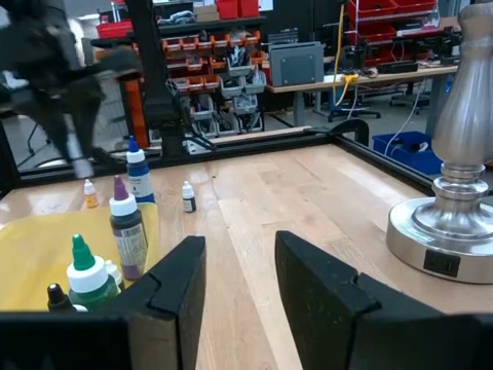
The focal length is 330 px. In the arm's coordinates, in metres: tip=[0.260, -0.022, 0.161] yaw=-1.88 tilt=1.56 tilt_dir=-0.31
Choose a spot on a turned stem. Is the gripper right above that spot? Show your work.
Turned stem: at (480, 94)
Going straight down, the gripper lands: below the image
Error right in the image ≈ 0.233 m
Error up in the image ≈ 0.208 m
Image right, in the arm's axes = (cos(yaw), sin(yaw)) = (cos(-1.88), sin(-1.88)) = (-0.304, -0.953)
Image up, in the arm's axes = (-sin(yaw), cos(yaw)) = (0.953, -0.304)
Move = error right × image right + error up × image up = 0.233 × (-0.304, -0.953) + 0.208 × (0.953, -0.304) = (0.127, -0.285) m
Goal = tip + move = (0.260, -0.022) + (0.127, -0.285) = (0.387, -0.307) m
Distance to move = √(0.127² + (-0.285)²) = 0.312 m
Lined up (within 0.02 m)? 0.312 ≥ 0.02, so no
